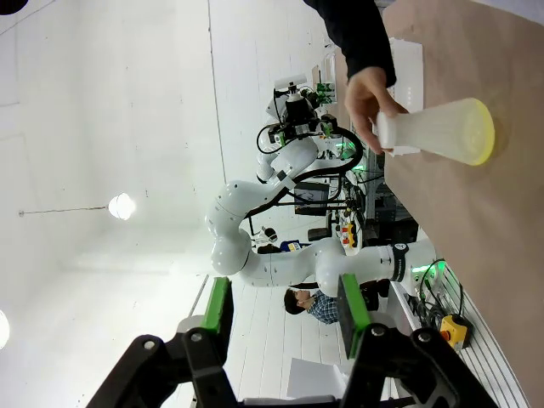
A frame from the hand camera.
distance from camera to the point at (518, 248)? (Unit: m) Close to 0.33 m.
How far apart are the point at (225, 68) and the point at (518, 248) in real space, point to point? (Unit: m) 4.27 m or so.
Verify: the point at (225, 68) has smaller depth from the camera than the point at (264, 314). Yes or no? No.
Measure the straight-line distance from the point at (267, 78) to the point at (264, 314). (Unit: m) Best guess: 3.13 m.
How far off is the point at (474, 193) from whoever took this picture? (Unit: m) 0.45 m.
